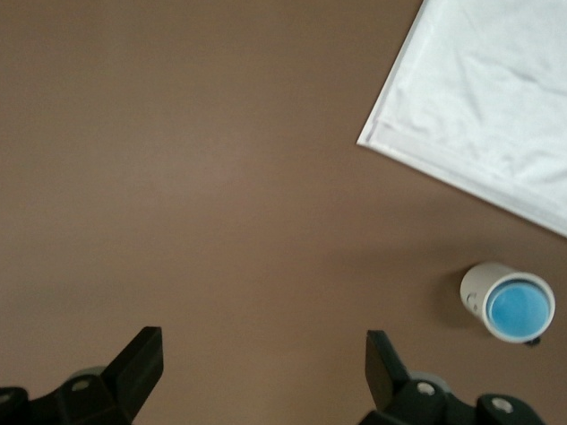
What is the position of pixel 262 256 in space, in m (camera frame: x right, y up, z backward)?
(-0.034, -0.073, -0.571)

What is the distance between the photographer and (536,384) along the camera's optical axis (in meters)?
0.560

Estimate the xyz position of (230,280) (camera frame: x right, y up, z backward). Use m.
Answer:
(-0.088, -0.113, -0.579)

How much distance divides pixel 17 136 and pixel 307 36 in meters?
0.507

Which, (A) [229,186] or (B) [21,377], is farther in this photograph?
(B) [21,377]

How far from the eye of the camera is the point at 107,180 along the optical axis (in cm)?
57.9

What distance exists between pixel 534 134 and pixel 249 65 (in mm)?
449

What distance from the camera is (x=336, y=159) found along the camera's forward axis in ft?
1.800

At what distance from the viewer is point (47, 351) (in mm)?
616

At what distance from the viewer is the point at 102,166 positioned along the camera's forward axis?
0.577 m

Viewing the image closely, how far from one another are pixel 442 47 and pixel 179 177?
45.6 centimetres

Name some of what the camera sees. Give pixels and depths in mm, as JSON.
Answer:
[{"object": "blue cup", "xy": [517, 310], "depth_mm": 476}, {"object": "mug", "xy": [476, 287], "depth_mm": 502}]

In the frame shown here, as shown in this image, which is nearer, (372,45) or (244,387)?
(372,45)

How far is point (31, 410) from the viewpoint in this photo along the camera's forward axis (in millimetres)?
102

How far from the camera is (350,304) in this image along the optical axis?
56.8cm

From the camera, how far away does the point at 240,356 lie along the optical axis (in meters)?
0.591

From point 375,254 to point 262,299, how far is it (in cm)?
20.0
